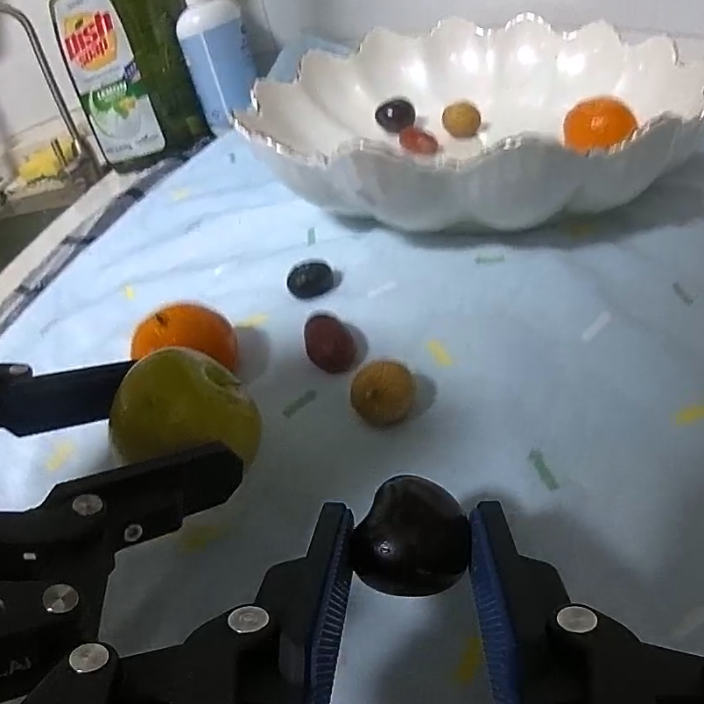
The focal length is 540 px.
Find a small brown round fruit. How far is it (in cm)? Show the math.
Location: (381, 390)
Edge pixels: (383, 360), (383, 425)
Apparent size = 425 - 360 = 65 px
Physical size ≈ 2.2 cm
Distance = focal length × physical size / apparent size = 540 × 2.2 / 65 = 18.3 cm
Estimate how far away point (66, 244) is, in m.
0.353
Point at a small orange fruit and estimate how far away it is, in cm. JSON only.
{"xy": [181, 324], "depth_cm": 19.8}
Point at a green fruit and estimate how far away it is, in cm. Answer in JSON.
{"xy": [176, 398], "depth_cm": 14.0}
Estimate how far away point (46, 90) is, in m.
0.527
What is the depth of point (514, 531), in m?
0.153
